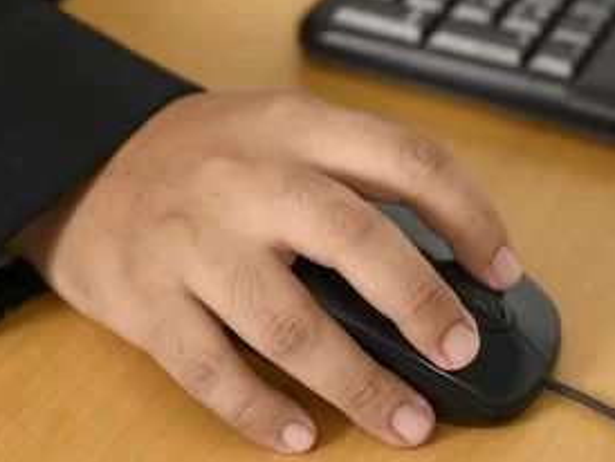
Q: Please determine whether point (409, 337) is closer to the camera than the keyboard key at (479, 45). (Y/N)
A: Y.
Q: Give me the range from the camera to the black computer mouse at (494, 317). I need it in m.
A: The camera is 0.791 meters from the black computer mouse at (494, 317).
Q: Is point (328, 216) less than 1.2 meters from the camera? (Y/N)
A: Y.
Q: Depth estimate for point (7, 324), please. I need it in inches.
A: Somewhere near 32.8 inches.
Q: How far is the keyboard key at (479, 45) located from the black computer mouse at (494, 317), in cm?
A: About 14.6 centimeters, straight-line.
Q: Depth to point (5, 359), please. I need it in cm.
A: It's 81.6 centimeters away.
